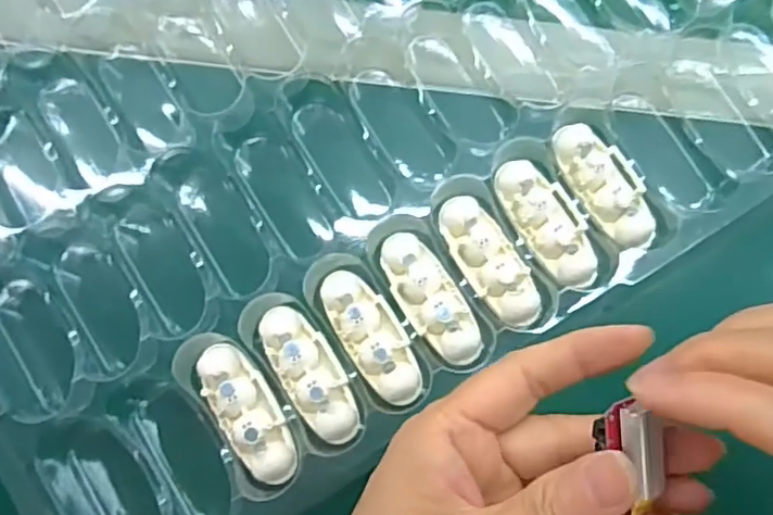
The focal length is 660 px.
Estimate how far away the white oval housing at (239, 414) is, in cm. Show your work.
Endpoints: (208, 347), (287, 483)
True span ≈ 6.6 cm
Span in the image = √((287 - 208)² + (483 - 347)²) = 157 px
Distance = focal length · true span / span in the image = 660 · 6.6 / 157 = 27.7 cm
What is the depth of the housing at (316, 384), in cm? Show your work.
Endpoints: (272, 307), (350, 441)
True span ≈ 6.6 cm
Span in the image = √((350 - 272)² + (441 - 307)²) = 155 px
Distance = focal length · true span / span in the image = 660 · 6.6 / 155 = 28.1 cm
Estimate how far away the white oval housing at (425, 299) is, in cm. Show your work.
Endpoints: (387, 236), (473, 363)
True span ≈ 6.7 cm
Span in the image = √((473 - 387)² + (363 - 236)²) = 153 px
Distance = focal length · true span / span in the image = 660 · 6.7 / 153 = 28.9 cm
